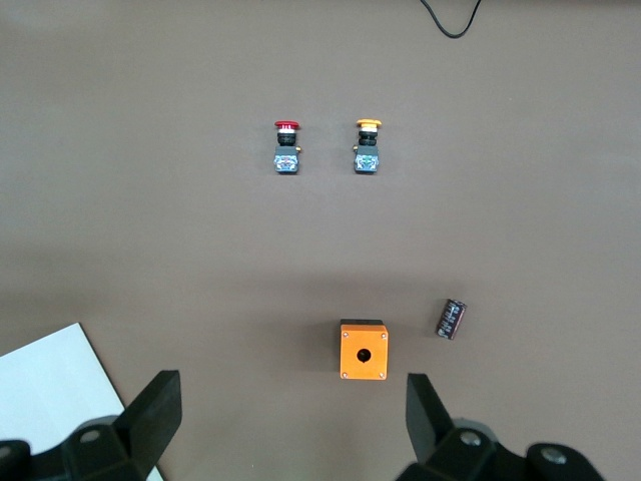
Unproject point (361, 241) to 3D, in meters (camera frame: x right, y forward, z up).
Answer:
(0.063, 0.648, 0.002)

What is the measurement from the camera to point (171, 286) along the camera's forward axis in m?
0.66

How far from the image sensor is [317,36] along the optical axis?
61.1cm

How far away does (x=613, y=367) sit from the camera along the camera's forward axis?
0.67 m

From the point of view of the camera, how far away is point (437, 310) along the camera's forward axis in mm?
659

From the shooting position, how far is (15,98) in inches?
24.75

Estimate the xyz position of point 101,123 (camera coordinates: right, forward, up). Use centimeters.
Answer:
(-36.4, 63.1, 19.4)

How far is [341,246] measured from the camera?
2.129 feet

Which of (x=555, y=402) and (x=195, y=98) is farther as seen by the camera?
(x=555, y=402)

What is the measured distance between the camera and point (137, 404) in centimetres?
12.4

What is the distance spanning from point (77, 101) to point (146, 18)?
176mm

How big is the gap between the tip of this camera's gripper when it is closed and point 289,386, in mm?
551

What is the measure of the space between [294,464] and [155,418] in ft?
2.17

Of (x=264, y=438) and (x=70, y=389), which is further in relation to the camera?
(x=264, y=438)

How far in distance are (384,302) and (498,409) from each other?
0.28 metres

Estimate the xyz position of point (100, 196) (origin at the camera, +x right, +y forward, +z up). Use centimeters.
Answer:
(-37.3, 64.5, 7.6)

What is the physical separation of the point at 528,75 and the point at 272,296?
21.59 inches

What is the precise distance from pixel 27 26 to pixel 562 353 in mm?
1036

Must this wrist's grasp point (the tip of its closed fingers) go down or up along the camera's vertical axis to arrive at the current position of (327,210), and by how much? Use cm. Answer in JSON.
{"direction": "up", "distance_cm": 11.1}

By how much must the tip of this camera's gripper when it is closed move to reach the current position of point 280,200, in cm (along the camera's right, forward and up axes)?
(-5.9, 47.8, 12.8)

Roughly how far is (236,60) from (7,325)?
0.60 metres

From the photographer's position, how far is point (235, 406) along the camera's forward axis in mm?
683

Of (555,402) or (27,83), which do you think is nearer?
(27,83)

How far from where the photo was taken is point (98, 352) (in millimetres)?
676

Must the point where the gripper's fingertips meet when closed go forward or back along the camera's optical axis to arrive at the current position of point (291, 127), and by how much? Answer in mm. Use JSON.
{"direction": "forward", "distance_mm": 439}
